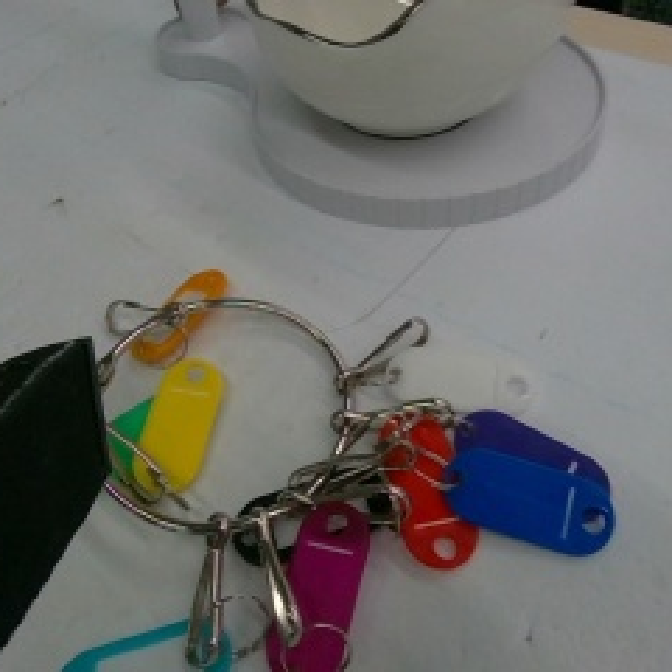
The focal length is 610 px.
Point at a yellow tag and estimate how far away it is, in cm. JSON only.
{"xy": [177, 432], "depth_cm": 19.6}
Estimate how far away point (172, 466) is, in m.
0.19
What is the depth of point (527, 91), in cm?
28.1
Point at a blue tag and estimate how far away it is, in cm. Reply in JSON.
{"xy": [519, 497], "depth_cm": 17.0}
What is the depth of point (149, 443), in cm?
19.3
